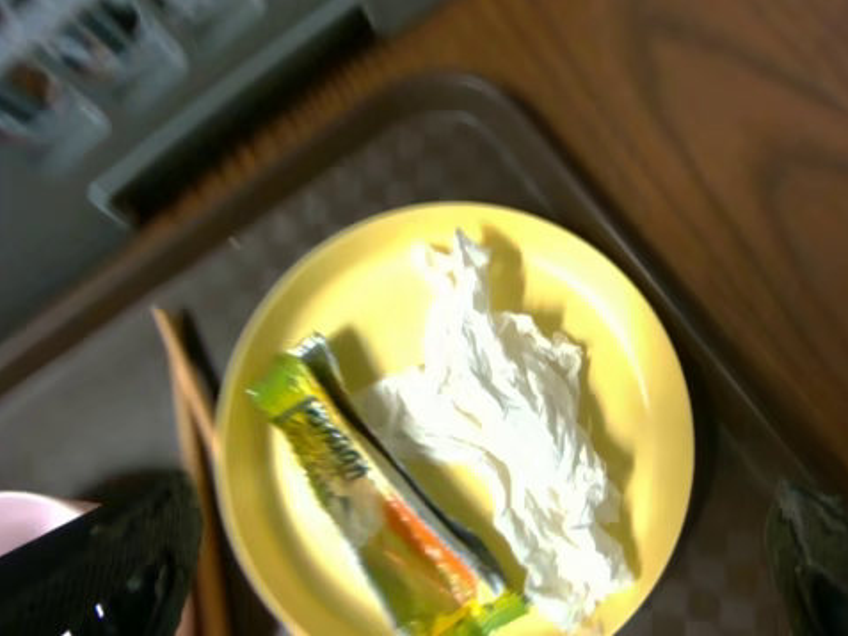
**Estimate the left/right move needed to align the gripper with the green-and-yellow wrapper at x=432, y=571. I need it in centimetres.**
From here, 1.8 cm left.

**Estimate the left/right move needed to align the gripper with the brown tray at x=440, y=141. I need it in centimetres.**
From here, 1.9 cm left.

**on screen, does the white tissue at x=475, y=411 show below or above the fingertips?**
In the shot, the white tissue at x=475, y=411 is above the fingertips.

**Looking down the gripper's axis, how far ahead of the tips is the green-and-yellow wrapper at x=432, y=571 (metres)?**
0.090 m from the fingertips.

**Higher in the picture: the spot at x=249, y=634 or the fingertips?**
In the picture, the fingertips appear higher than the spot at x=249, y=634.

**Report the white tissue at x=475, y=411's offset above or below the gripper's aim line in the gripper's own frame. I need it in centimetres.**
Move 5.8 cm down.

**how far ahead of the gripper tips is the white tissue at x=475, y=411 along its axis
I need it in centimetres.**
11.9 cm in the pointing direction.

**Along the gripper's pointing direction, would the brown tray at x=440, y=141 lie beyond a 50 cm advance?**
No.

